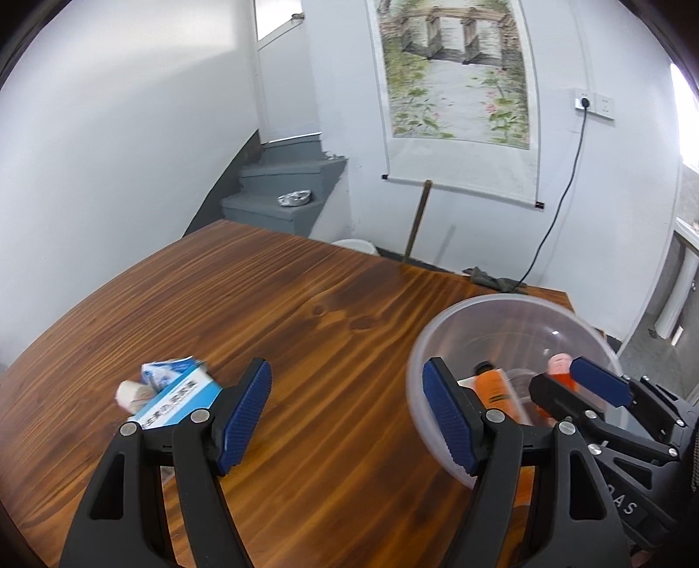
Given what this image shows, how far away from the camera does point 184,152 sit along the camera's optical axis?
4.630 ft

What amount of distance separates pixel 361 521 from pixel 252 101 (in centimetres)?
233.1

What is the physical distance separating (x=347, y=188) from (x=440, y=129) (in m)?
0.660

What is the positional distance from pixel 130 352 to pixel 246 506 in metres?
0.300

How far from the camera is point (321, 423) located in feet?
0.690

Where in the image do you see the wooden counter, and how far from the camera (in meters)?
(306,297), 0.366 meters

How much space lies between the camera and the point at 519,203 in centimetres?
87.5

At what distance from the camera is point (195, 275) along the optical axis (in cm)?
47.0

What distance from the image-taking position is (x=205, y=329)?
33.0cm

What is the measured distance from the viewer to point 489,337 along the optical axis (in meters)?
0.259

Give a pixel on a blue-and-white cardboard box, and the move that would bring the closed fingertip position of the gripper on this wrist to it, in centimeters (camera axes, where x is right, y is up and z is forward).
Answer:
[179,397], offset (-13.5, -5.1, 4.5)

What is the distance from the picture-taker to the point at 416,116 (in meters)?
0.975

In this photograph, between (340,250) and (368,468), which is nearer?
(368,468)

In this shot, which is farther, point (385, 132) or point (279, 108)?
point (279, 108)

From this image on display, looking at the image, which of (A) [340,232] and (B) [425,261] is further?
(A) [340,232]

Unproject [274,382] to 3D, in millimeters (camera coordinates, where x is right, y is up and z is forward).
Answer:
(-71, -91, 250)

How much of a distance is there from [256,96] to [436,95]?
1489 millimetres

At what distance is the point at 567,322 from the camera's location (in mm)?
221

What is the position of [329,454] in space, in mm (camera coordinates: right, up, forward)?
(-13, -129, 185)
